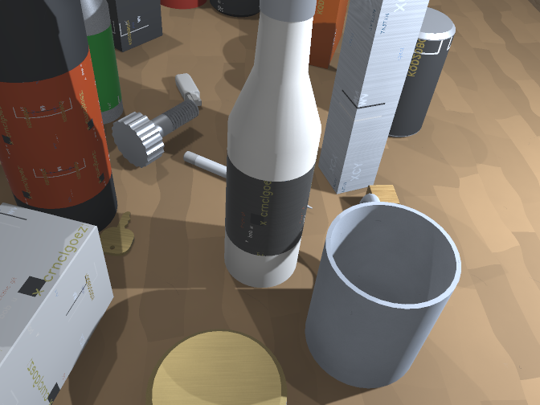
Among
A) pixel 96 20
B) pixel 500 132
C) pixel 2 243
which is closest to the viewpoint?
pixel 2 243

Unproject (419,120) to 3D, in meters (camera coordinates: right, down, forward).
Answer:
(0.159, -0.088, 0.547)

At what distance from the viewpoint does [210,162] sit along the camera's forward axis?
493 mm

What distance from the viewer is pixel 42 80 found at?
0.324m

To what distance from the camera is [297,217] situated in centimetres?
36.4

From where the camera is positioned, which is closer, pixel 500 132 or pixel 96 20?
pixel 96 20

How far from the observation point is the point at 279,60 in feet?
0.930

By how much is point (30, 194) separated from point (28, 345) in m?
0.138

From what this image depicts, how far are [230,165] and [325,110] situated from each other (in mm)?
272

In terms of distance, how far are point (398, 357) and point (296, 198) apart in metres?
0.122

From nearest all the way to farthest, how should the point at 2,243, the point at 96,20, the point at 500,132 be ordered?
the point at 2,243
the point at 96,20
the point at 500,132

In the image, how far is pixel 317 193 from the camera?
1.608 feet

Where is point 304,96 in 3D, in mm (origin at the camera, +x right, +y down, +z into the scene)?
(21, -62, 303)

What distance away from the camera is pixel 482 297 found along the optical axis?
0.419 metres

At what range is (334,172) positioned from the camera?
484 mm

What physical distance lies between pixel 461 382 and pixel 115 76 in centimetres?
41.2

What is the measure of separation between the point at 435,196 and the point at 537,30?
45.8cm

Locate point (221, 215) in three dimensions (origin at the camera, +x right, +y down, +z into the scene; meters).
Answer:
(-0.043, 0.012, 0.460)

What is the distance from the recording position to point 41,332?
29.9 cm

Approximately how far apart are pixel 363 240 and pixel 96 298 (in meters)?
0.191

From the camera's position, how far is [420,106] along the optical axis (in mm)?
532
